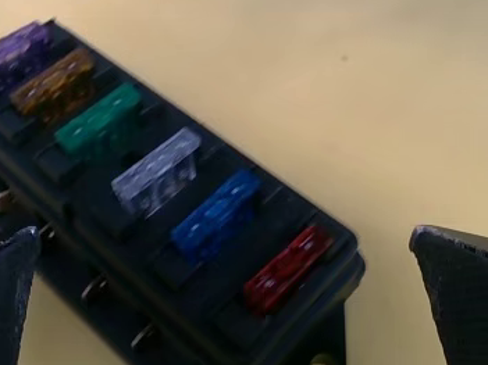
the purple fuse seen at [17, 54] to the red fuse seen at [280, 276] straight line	3.6 inches
